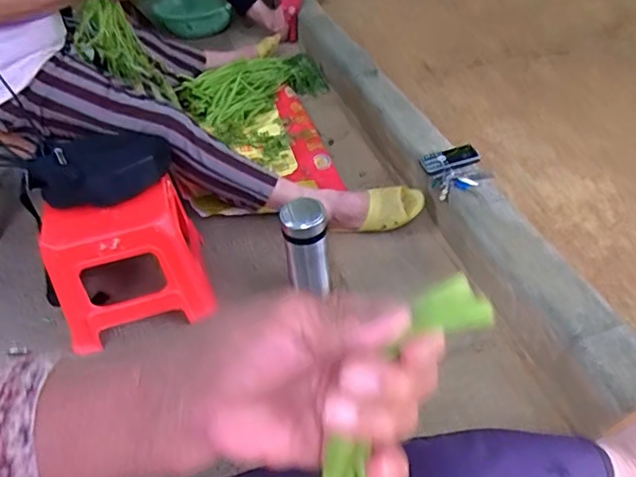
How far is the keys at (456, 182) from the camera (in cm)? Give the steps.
Opposite edges: (438, 199), (477, 181)
Actual size across the line of sight ≈ 8.9 cm
Size in pixels = √((477 − 438)² + (199 − 181)²) = 43 px
Focal length ≈ 530 px
Distance from the camera = focal length × actual size ÷ size in pixels = 530 × 8.9 ÷ 43 = 109.7 cm
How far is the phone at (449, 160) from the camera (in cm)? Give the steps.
Opposite edges: (421, 167), (477, 151)
Actual size across the line of sight ≈ 12.3 cm
Size in pixels = √((477 − 421)² + (167 − 151)²) = 58 px
Distance from the camera = focal length × actual size ÷ size in pixels = 530 × 12.3 ÷ 58 = 112.4 cm
